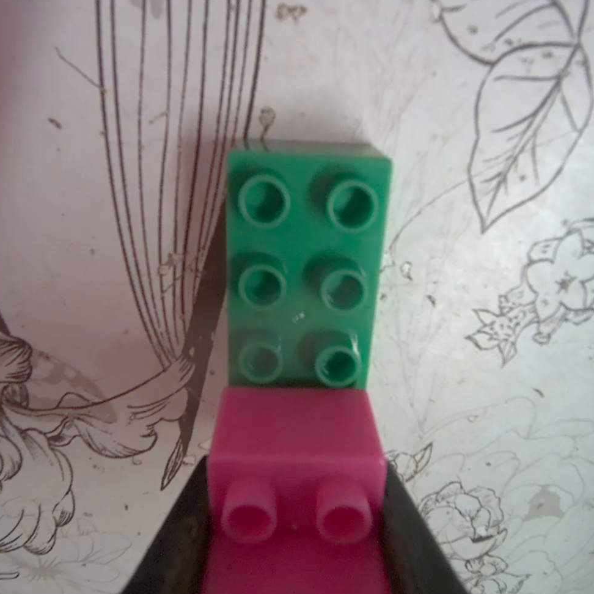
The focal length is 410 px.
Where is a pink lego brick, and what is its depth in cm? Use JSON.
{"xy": [297, 456], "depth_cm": 7.3}
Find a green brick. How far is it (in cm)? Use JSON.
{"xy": [305, 193], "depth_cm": 7.8}
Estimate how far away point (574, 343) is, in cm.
11.1
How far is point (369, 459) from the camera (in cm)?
7.3
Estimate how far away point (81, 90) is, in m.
0.092
